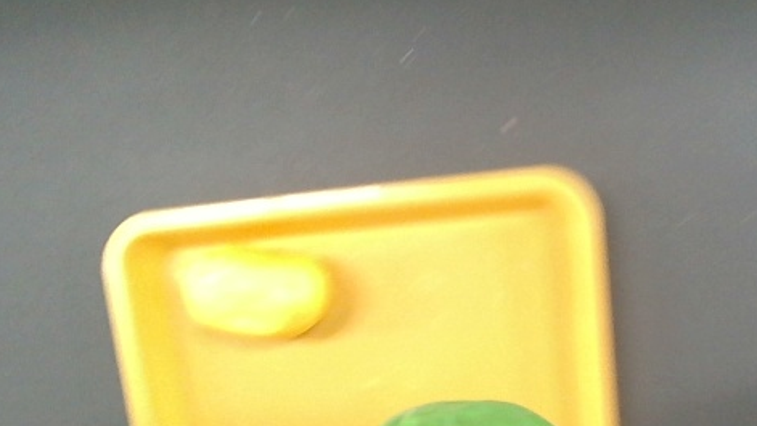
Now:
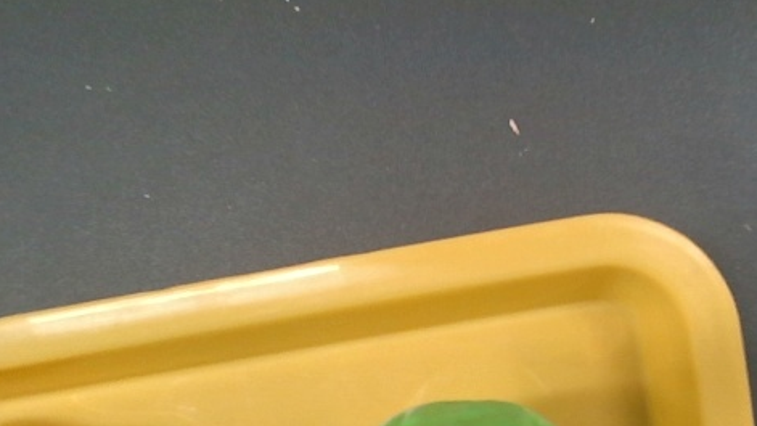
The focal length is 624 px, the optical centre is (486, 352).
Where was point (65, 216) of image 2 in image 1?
[290, 155]
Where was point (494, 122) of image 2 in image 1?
[498, 122]
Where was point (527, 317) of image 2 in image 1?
[507, 218]
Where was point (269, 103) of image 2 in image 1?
[391, 106]
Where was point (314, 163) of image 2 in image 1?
[411, 136]
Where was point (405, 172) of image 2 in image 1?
[454, 144]
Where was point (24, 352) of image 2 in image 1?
[282, 216]
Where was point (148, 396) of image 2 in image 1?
[325, 244]
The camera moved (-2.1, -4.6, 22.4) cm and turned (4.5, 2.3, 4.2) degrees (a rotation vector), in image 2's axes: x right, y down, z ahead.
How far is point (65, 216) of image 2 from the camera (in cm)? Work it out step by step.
Match in image 1: (290, 155)
Lens distortion: small
Corrected for the turn = (290, 155) rotated by (-4.5, -2.3, -4.2) degrees = (254, 221)
Disparity in x = 254 - 65 = 189 px
Pixels from centre = 254 - 486 = -232 px
Depth = (focal length × move right - pixels from centre × move ahead) / disparity = (624 × (-2.1) - (-232) × 22.4) / 189 = (-1310.4 - (-5196.8)) / 189 = 3886.4 / 189 = 20.6 cm
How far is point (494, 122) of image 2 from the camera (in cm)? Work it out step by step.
Match in image 1: (498, 122)
Lens distortion: small
Corrected for the turn = (498, 122) rotated by (-4.5, -2.3, -4.2) degrees = (458, 177)
Disparity in y = 177 - 122 = 55 px
Pixels from centre = 177 - 352 = -175 px
Depth = (focal length × move down - pixels from centre × move ahead) / disparity = (624 × (-4.6) - (-175) × 22.4) / 55 = (-2870.4 - (-3920)) / 55 = 1049.6 / 55 = 19.1 cm
